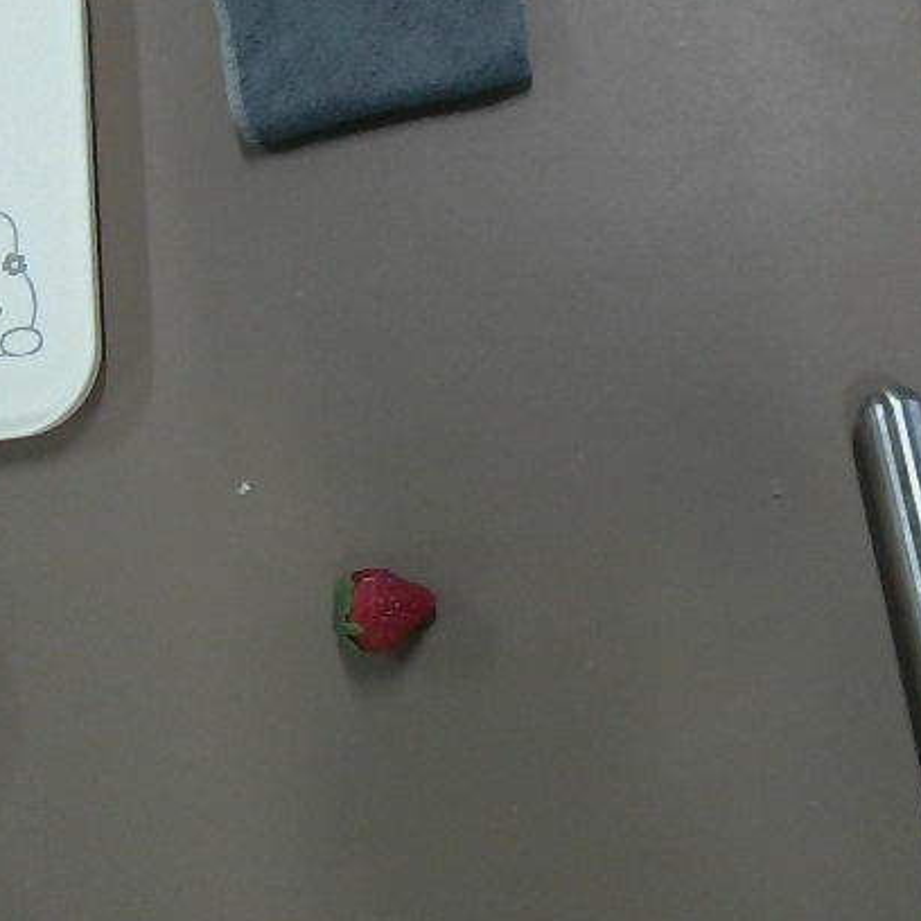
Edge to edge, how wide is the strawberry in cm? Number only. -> 3.7
